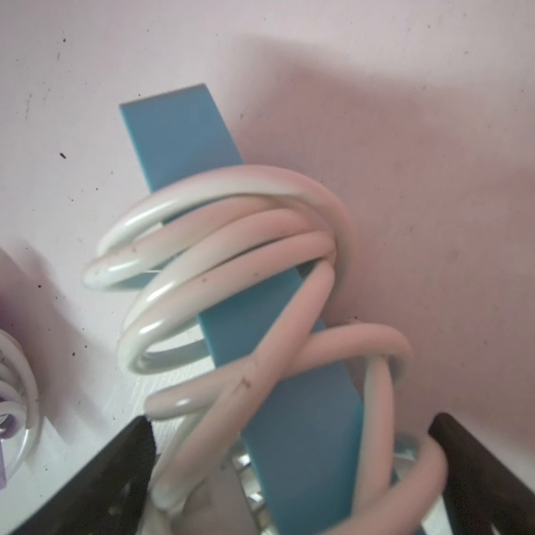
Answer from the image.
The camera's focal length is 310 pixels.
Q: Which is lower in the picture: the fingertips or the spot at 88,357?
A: The fingertips
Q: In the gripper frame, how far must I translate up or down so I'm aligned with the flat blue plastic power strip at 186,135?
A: Up 7.4cm
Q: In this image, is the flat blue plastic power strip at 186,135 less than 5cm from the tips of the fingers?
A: Nope
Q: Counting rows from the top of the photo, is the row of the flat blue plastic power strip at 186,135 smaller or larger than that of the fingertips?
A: Smaller
